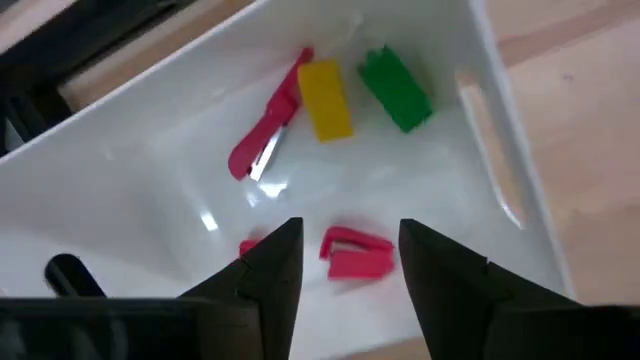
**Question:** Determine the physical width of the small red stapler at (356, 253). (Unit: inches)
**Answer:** 1.1 in.

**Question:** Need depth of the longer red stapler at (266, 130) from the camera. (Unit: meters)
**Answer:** 0.167 m.

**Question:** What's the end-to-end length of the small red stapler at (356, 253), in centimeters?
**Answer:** 4.1 cm.

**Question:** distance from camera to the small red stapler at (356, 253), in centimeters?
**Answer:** 18.0 cm.

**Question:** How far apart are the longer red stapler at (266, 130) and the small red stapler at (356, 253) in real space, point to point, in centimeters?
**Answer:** 8.3 cm.

